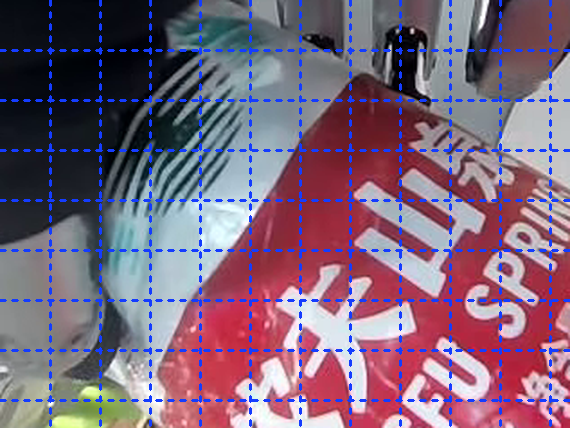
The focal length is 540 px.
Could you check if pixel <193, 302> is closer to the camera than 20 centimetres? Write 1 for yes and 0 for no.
1
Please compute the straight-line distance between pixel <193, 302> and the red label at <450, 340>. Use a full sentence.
Taking depth into account, pixel <193, 302> and the red label at <450, 340> are 3.4 centimetres apart.
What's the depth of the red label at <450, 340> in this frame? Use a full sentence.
The camera is separated from the red label at <450, 340> by 6.5 centimetres.
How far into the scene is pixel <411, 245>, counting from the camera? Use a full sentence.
The estimated depth of pixel <411, 245> from the camera is 7.0 centimetres.
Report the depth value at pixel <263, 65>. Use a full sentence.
Relative to the camera, pixel <263, 65> sits at a depth of 8.3 centimetres.
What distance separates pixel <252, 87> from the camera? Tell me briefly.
Pixel <252, 87> sits 8.1 centimetres from the camera.
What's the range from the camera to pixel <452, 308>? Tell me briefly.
The distance from the camera to pixel <452, 308> is 6.6 centimetres.
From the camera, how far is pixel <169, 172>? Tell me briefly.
The distance from the camera to pixel <169, 172> is 7.8 centimetres.
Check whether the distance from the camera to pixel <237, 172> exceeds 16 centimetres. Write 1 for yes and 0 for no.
0
